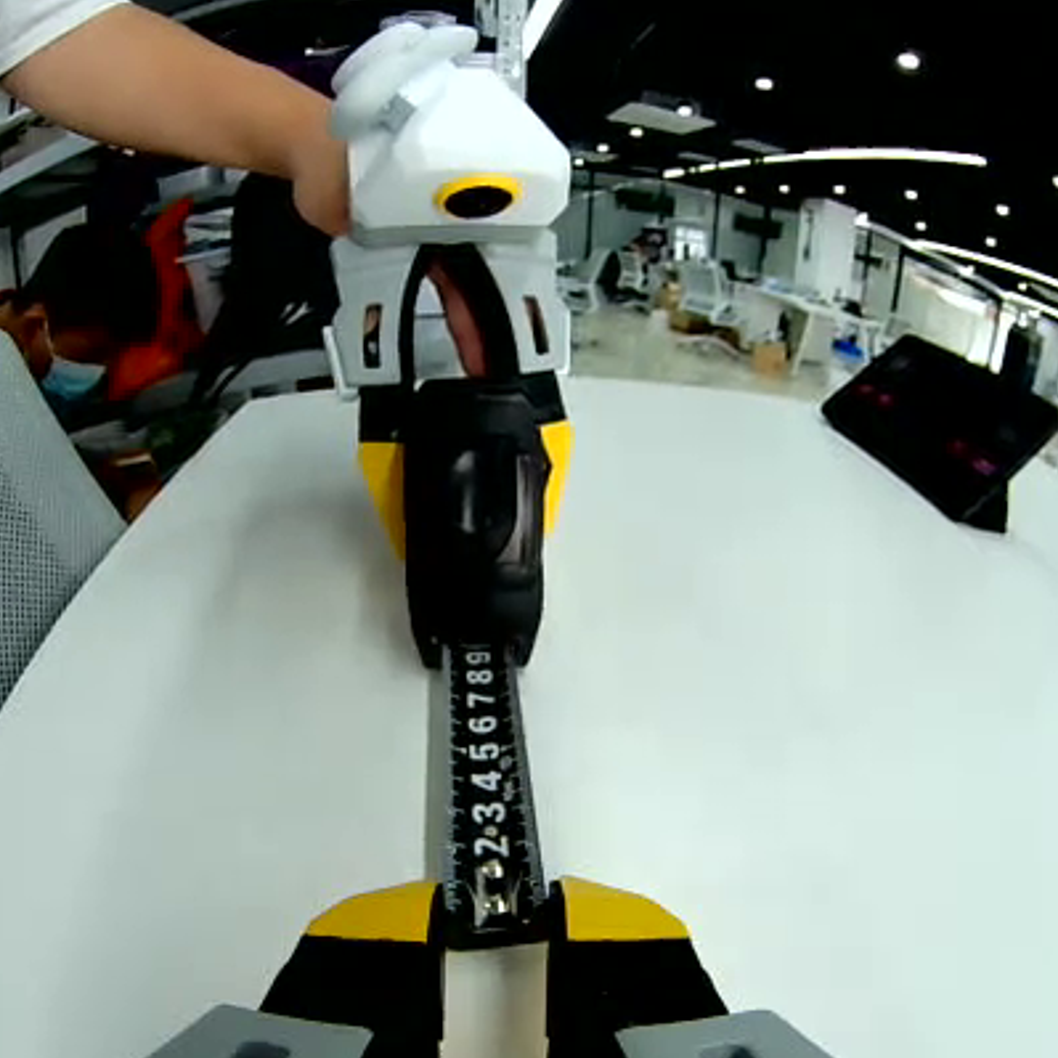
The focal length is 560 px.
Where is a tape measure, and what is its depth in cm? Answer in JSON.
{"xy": [494, 863], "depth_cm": 11.9}
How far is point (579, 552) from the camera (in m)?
0.266
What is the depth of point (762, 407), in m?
0.504
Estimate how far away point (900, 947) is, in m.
0.101
